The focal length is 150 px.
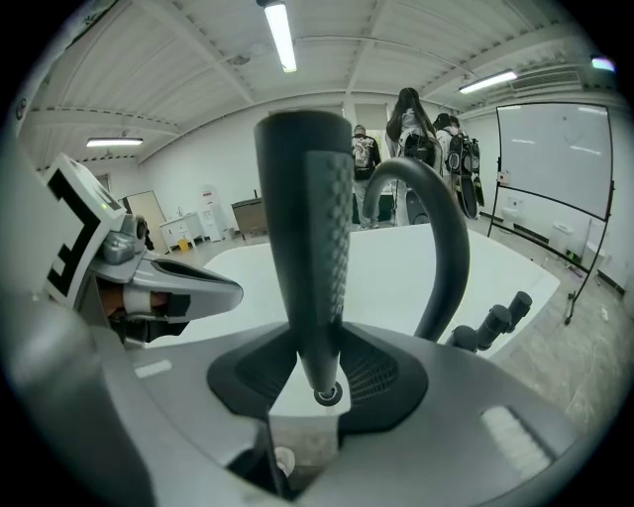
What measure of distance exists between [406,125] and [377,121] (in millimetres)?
2473

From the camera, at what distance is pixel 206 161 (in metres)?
2.434

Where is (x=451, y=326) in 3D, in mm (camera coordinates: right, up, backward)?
(686, -403, -587)

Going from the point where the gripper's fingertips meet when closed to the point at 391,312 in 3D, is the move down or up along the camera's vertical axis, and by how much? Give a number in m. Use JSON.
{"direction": "down", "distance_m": 0.321}

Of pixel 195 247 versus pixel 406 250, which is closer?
pixel 406 250

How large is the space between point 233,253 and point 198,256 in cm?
262.4

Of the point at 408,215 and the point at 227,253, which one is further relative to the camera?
the point at 408,215

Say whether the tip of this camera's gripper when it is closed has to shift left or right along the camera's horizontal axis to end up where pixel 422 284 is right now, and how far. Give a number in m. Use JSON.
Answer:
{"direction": "right", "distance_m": 0.648}

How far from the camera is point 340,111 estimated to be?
7.762 feet

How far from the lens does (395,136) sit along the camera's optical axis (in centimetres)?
87.7

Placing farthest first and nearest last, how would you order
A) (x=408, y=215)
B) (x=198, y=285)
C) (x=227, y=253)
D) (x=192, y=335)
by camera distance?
(x=408, y=215), (x=227, y=253), (x=192, y=335), (x=198, y=285)

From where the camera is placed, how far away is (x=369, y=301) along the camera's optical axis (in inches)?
33.47

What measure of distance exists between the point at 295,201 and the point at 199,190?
12.376 ft

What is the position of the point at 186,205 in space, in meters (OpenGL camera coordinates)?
(-3.161, 1.051, -2.744)

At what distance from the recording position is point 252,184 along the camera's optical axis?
273.6cm

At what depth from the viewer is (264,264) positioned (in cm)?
73.2

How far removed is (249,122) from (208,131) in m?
0.940

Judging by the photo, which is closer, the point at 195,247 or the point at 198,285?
the point at 198,285

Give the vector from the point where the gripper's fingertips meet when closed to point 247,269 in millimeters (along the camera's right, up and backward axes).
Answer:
(-379, -51, -625)

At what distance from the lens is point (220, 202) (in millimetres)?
2833

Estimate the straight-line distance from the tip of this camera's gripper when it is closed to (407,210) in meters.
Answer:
1.189

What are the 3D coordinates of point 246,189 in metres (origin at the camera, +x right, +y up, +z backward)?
(-1.539, 1.246, -2.769)

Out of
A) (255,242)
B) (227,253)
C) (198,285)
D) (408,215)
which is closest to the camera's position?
(198,285)

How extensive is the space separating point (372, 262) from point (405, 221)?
1.860 feet

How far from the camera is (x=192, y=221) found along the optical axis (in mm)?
2783

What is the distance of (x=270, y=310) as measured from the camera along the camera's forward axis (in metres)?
0.712

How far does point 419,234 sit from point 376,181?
765mm
